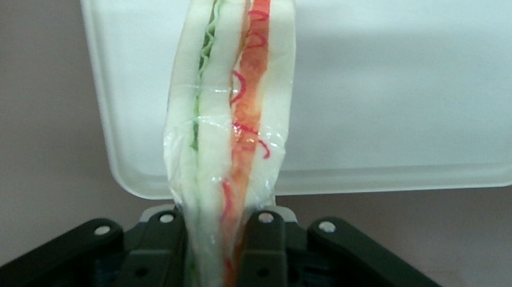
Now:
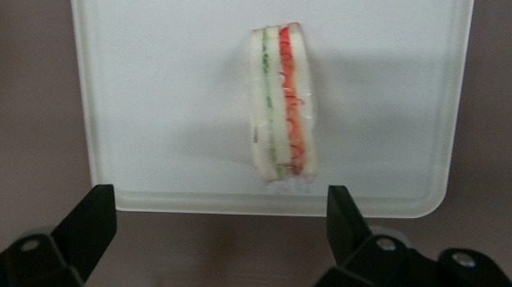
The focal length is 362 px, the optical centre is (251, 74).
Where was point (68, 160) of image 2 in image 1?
[79, 141]
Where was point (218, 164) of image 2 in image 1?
hidden
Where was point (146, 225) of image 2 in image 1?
hidden
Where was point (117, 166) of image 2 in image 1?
[141, 145]
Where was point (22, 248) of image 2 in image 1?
on the gripper
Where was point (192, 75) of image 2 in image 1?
hidden
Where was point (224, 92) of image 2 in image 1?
hidden
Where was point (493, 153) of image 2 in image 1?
out of view
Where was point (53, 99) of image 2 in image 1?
[56, 67]
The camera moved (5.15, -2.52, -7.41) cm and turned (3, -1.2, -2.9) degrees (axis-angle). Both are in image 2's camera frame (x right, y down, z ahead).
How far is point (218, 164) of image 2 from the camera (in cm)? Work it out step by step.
Match in image 1: hidden, so can't triangulate
Depth by eye ≈ 38.9 cm
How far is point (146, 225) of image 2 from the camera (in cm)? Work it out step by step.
Match in image 1: hidden, so can't triangulate
Depth by eye ≈ 41.3 cm
